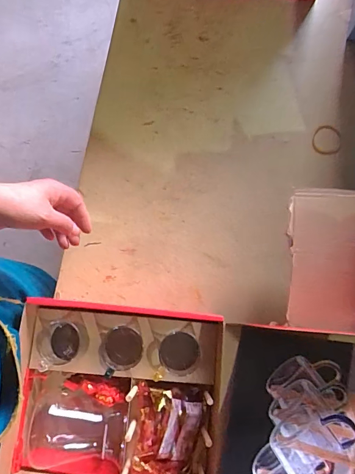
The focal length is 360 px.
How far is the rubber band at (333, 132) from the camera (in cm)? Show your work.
Edge pixels: (326, 124), (326, 155)
True span ≈ 5.7 cm
Span in pixels = 155 − 124 = 31 px
Depth = focal length × true span / span in pixels = 360 × 5.7 / 31 = 66.2 cm
